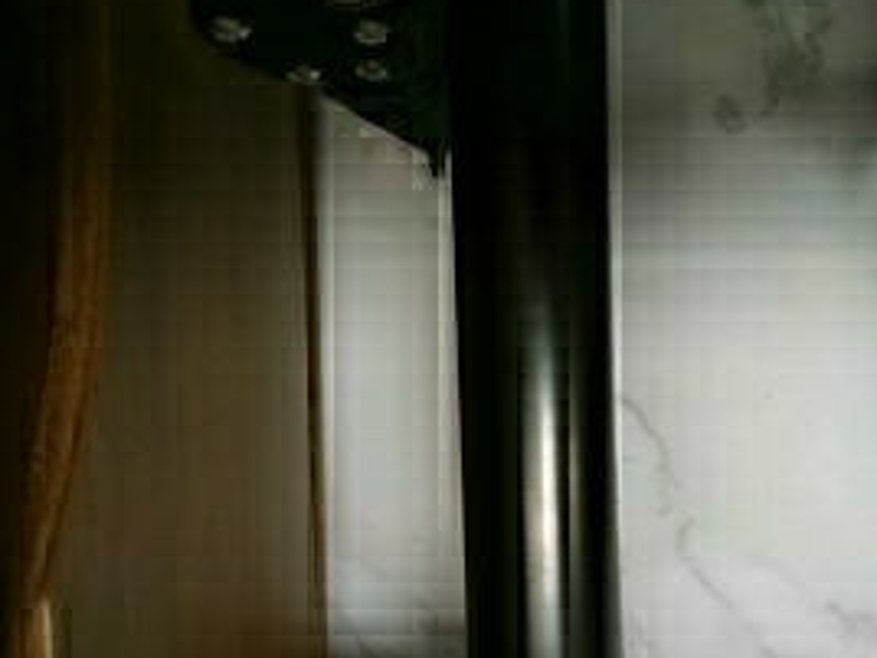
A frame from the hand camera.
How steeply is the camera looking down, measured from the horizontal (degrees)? ~81°
